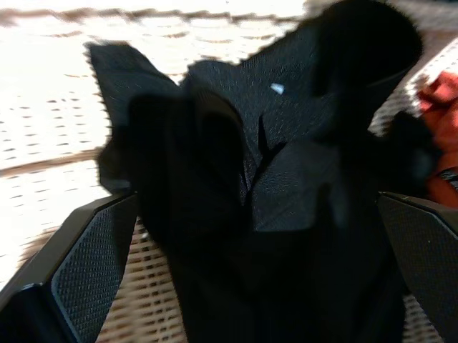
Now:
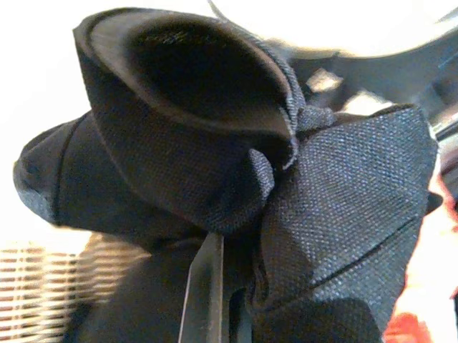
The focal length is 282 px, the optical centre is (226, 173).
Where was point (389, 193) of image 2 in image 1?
moved
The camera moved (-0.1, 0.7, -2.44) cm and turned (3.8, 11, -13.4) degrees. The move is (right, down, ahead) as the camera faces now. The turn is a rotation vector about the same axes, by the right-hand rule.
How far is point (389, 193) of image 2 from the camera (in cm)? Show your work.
In image 1: it moved, so can't triangulate
Estimated depth ≈ 6.7 cm
